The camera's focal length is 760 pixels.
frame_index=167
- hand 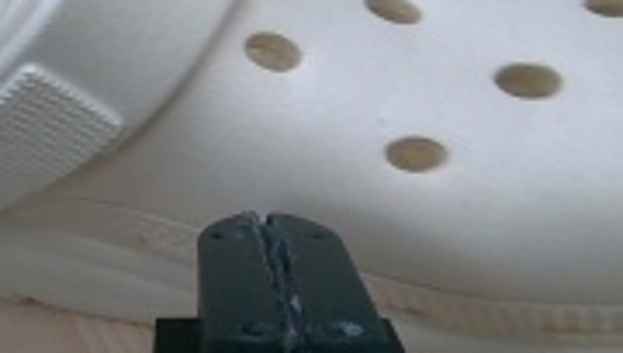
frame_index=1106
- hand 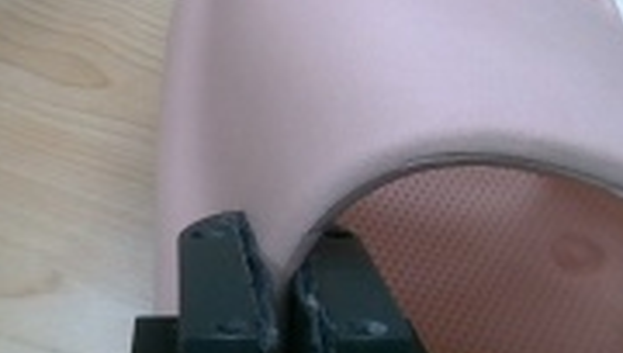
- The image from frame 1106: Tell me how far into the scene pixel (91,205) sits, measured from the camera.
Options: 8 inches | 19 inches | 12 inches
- 8 inches
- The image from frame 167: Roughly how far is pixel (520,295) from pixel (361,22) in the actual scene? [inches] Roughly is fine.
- 2 inches.
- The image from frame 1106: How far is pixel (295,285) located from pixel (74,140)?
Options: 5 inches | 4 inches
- 5 inches
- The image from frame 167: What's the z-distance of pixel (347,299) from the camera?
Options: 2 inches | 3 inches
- 3 inches
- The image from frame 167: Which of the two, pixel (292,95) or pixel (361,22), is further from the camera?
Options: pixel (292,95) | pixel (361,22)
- pixel (361,22)
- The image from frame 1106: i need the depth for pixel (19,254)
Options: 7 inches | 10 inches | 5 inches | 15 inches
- 7 inches
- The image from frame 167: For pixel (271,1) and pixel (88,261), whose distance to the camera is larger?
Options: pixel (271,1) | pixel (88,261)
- pixel (88,261)
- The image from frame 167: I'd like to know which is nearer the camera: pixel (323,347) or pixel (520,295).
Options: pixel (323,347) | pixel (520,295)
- pixel (323,347)
